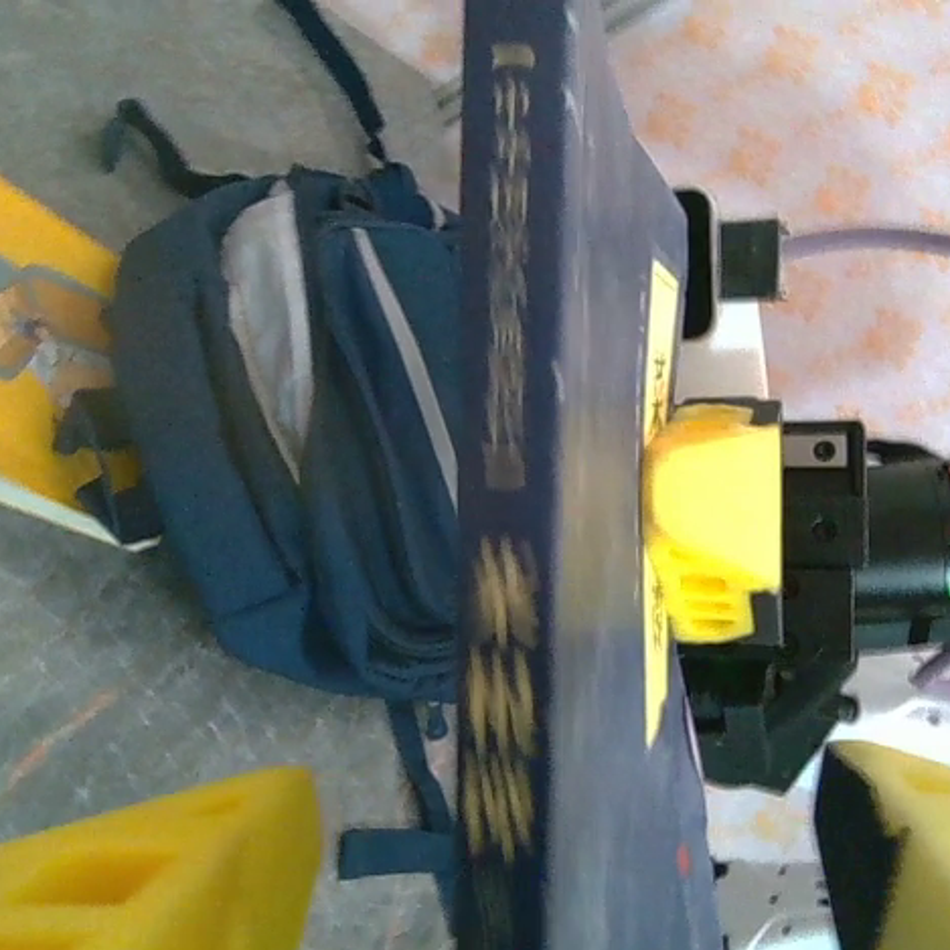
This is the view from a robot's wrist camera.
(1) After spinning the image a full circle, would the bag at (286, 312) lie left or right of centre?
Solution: Left.
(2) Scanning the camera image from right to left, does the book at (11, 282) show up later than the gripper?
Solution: Yes.
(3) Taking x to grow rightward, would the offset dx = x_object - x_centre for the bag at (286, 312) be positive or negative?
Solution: Negative.
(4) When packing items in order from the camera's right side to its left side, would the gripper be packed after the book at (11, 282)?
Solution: No.
